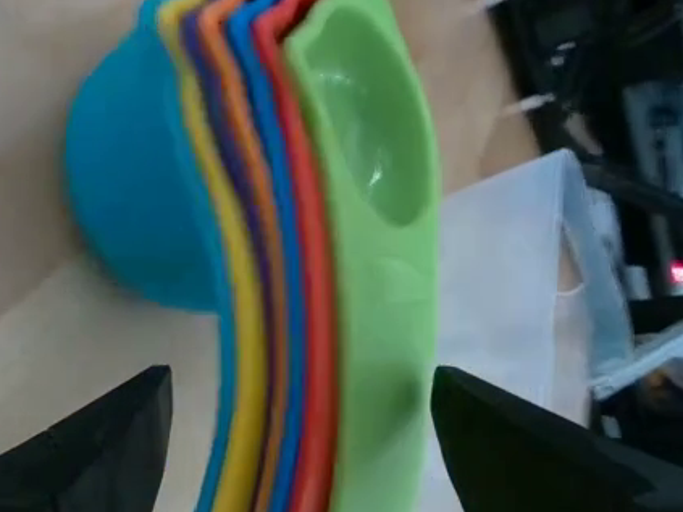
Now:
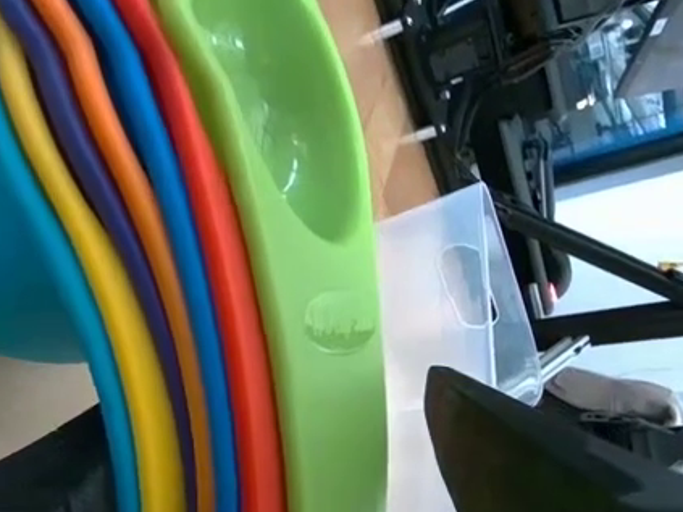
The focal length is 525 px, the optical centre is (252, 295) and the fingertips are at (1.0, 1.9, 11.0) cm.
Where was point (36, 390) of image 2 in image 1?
[176, 332]
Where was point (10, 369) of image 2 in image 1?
[158, 313]
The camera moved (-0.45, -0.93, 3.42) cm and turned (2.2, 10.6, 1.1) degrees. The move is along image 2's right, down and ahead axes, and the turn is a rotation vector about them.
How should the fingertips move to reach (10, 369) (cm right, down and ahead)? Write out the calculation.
Same point in image 1: (158, 313)
Lens distortion: small
With the camera's turn undone = (158, 313) rotated by (-2.2, -10.6, -1.1) degrees = (53, 338)
Disparity in x = 53 − 10 = 43 px
Pixels from centre = 53 − 252 = -199 px
Depth = (focal length × move right − pixels from centre × move ahead) ÷ disparity = (525 × (-0.45) − (-199) × 3.42) ÷ 43 = (-236.25 − (-680.58)) ÷ 43 = 444.33 ÷ 43 = 10.3 cm
Right of the camera = (x − centre x) × depth ÷ focal length = (10 − 252) × 10.3 ÷ 525 = -4.7 cm
Down from the camera = (y − centre y) × depth ÷ focal length = (369 − 295) × 10.3 ÷ 525 = 1.5 cm
From the fingertips = (right, down, depth) − fingertips = (-4.7, 1.5, 10.3) − (1.0, 1.9, 11.0) = (-5.7, -0.4, -0.7) cm
Would the fingertips close on that exact spot? no
